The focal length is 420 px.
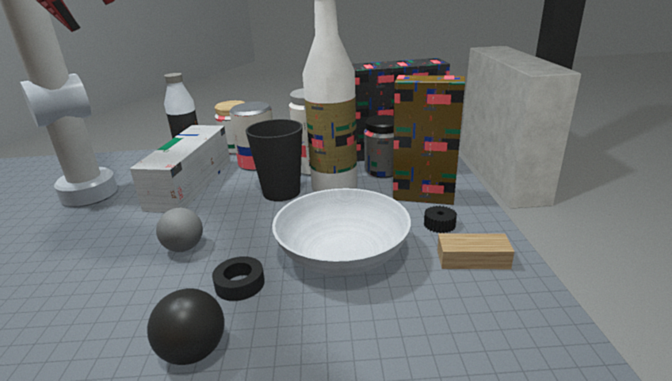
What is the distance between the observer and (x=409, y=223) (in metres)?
0.493

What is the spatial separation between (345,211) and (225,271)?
0.180 meters

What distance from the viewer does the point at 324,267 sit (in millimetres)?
445

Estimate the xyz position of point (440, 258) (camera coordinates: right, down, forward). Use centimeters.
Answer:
(12.4, 8.1, 50.5)

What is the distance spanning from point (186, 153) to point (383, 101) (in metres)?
0.341

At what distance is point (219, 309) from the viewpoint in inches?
15.25

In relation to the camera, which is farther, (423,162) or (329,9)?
(423,162)

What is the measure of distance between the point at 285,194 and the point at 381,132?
183 millimetres

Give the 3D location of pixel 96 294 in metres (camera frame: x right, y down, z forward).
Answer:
(-0.273, 0.119, 0.482)

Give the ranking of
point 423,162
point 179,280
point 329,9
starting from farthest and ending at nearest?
1. point 423,162
2. point 329,9
3. point 179,280

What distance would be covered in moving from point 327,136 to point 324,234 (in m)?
0.150

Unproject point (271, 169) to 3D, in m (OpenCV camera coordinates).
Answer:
(-0.096, -0.031, 0.630)

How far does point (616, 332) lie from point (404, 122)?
1.162m

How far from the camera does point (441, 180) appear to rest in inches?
24.17

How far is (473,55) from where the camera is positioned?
7.586 ft

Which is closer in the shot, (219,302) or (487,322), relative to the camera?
(487,322)

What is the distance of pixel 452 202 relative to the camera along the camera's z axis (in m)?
0.625

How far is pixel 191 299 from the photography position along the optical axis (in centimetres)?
37.0

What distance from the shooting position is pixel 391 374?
0.369 metres

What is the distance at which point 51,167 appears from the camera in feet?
2.722

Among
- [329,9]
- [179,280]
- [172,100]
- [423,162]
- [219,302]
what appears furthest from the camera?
[172,100]

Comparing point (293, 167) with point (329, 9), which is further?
point (293, 167)

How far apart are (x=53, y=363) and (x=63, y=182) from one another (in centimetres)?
37.7
